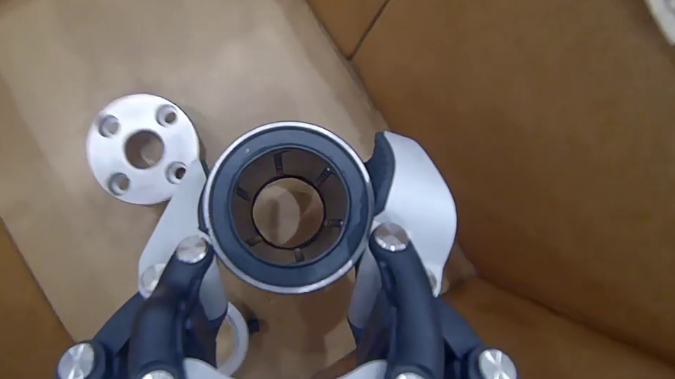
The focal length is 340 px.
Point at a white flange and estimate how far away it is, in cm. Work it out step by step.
Location: (141, 140)
Edges: (108, 192), (172, 102)
Apparent size = sqrt((172 - 108)^2 + (192 - 102)^2) = 110 px
Actual size ≈ 5.6 cm
Depth = focal length * actual size / apparent size = 340 * 5.6 / 110 = 17.3 cm
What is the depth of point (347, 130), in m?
0.20
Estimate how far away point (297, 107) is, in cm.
19.6
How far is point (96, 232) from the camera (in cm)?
18.6
